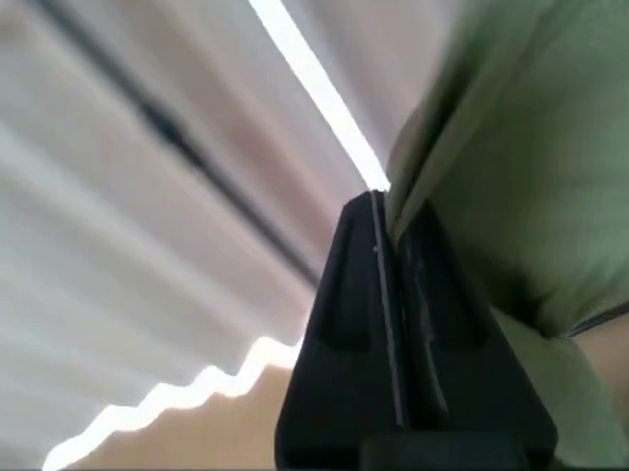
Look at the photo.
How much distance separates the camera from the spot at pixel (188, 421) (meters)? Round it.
1.35 meters

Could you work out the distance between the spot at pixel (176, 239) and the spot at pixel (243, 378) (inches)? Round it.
23 inches

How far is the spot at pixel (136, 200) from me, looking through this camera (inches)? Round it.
32 inches

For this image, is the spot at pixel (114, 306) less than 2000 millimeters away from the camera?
Yes

